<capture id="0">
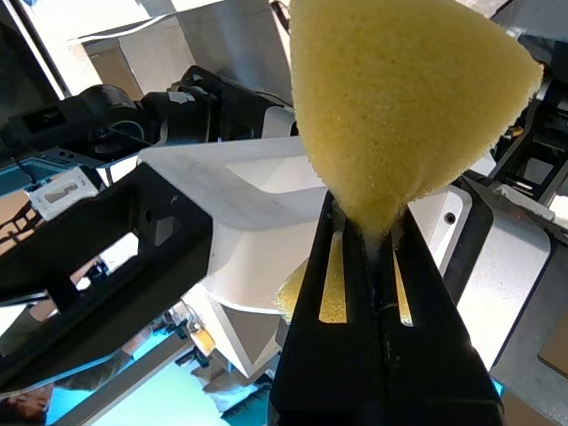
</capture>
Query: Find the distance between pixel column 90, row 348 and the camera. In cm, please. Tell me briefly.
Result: The depth is 23.9 cm.
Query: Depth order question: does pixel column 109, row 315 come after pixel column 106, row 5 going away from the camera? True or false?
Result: false
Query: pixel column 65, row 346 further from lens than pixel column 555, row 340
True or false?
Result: false
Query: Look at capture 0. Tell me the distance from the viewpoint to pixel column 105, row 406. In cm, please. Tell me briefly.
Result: Looks like 333.9 cm.
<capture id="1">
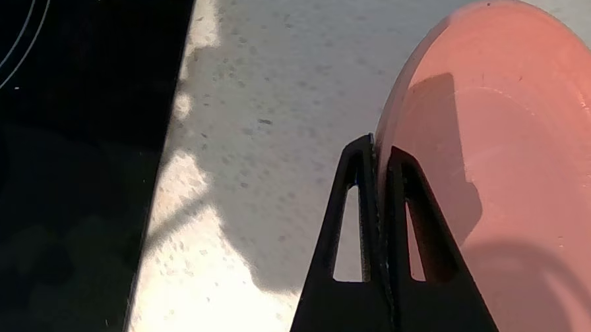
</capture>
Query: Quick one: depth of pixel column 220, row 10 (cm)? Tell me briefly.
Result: Approximately 21.4 cm.
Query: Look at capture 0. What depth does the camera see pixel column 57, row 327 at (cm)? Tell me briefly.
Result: About 23.1 cm from the camera.
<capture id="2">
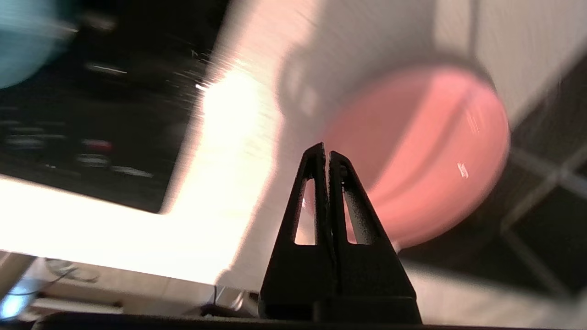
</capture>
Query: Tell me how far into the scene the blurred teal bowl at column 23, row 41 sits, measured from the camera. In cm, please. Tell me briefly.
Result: Somewhere near 20.0 cm.
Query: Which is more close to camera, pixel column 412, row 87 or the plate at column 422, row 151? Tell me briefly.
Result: Pixel column 412, row 87, I think.
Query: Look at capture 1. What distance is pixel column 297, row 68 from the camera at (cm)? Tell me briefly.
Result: Depth: 21.9 cm.
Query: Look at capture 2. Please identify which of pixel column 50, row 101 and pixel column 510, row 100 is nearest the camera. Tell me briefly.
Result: It looks like pixel column 50, row 101 is nearer.
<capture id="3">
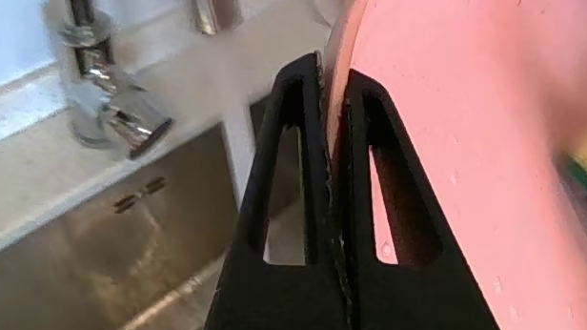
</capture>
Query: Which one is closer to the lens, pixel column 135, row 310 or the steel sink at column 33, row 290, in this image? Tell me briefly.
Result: Looks like the steel sink at column 33, row 290.
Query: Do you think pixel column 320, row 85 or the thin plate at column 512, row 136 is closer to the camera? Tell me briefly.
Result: Looks like pixel column 320, row 85.
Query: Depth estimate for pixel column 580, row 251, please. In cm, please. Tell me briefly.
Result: Looks like 21.3 cm.
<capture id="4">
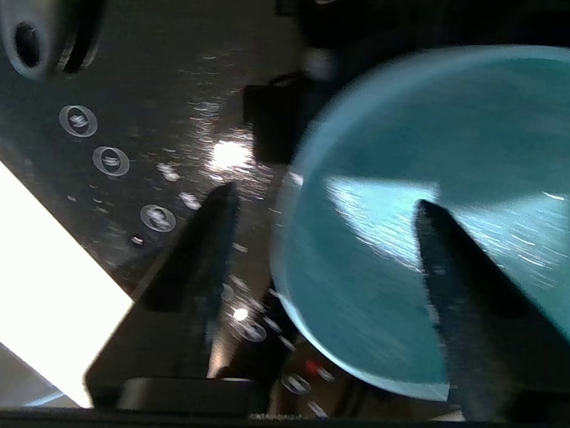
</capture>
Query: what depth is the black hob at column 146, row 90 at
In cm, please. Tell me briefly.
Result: It's 14.7 cm away.
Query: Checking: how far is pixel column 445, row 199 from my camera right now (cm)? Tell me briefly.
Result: Roughly 15.2 cm from the viewpoint.
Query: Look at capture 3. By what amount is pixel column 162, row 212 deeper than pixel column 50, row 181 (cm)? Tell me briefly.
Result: My estimate is 9.1 cm.
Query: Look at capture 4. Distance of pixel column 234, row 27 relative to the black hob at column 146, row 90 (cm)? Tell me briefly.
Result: Best guess: 4.2 cm.
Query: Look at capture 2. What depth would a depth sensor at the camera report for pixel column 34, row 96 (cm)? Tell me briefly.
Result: 21.9 cm.
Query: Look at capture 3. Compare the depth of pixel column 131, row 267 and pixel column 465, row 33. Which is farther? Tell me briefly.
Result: Pixel column 131, row 267 lies farther out.
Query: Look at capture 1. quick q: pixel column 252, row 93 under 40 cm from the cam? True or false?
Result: true
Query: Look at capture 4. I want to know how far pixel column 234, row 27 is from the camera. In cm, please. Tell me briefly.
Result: It's 12.9 cm away.
